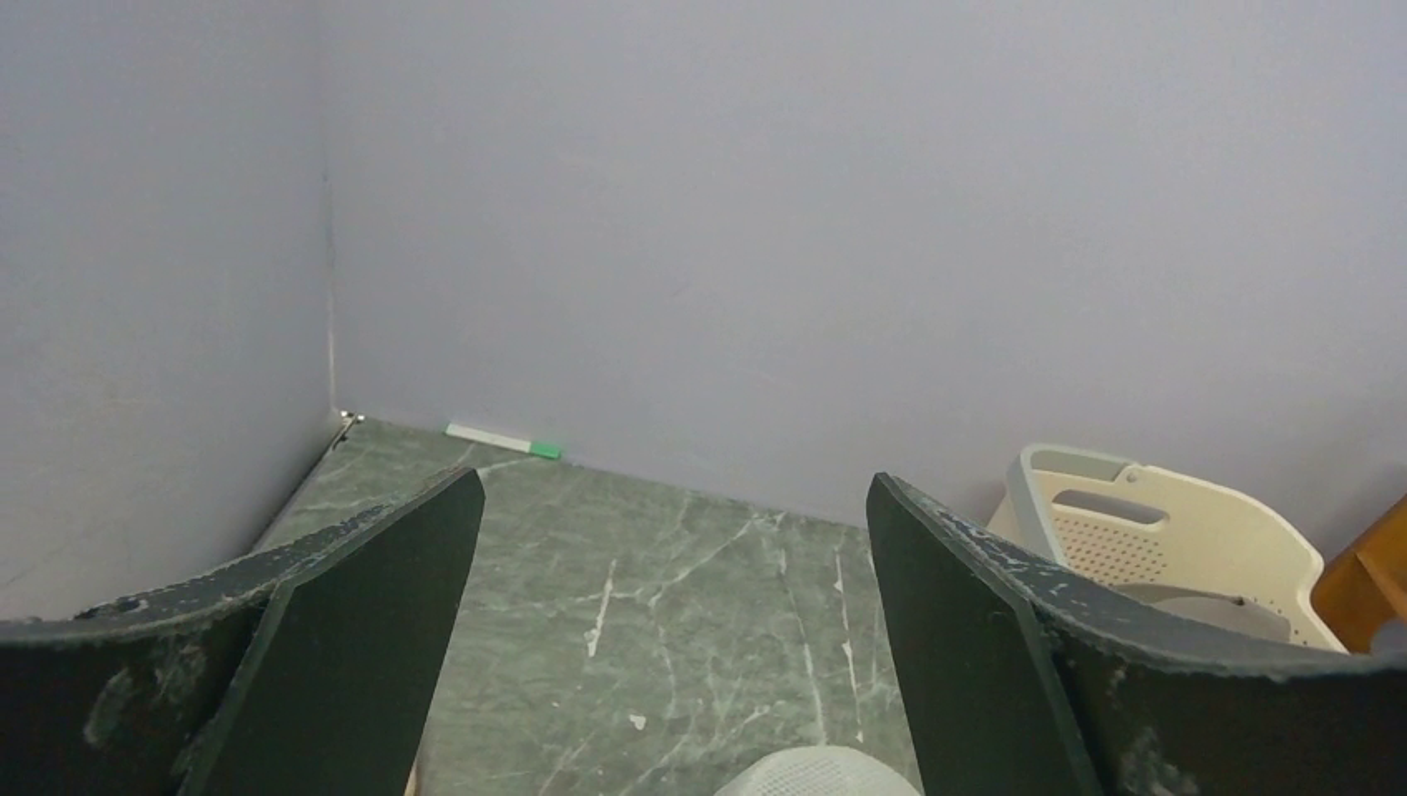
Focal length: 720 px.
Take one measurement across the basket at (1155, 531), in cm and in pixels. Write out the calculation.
Actual size ≈ 27.3 cm
Edge pixels: (1005, 485), (1311, 587)
Size in the image = √((1311 − 1005)² + (587 − 485)²) = 323 px
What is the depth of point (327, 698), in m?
0.09
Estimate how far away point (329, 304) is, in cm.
67.3
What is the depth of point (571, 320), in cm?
67.5
